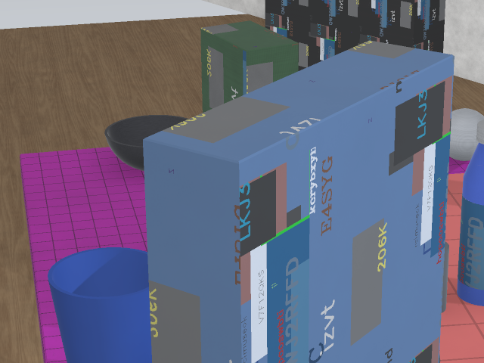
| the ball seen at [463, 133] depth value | 137.9 cm. |
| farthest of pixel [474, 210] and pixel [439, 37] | Pixel [439, 37]. |
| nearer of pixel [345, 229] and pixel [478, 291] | Pixel [345, 229]. |
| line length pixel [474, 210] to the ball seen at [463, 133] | 32.8 cm. |
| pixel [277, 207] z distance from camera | 57.4 cm. |
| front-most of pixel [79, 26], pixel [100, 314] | Pixel [100, 314]. |
